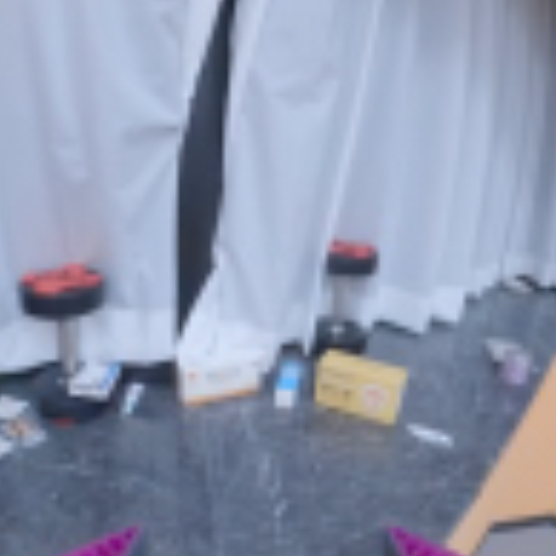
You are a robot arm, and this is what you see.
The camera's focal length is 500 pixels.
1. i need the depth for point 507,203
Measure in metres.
About 1.839 m from the camera.
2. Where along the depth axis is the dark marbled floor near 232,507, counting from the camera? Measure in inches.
27.8 in or so.
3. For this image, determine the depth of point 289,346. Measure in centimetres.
Point 289,346 sits about 125.4 cm away.
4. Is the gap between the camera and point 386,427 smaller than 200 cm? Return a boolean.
True
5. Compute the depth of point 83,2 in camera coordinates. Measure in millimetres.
I'd estimate 645 mm.
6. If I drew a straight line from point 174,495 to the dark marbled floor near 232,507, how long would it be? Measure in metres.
About 0.093 m apart.
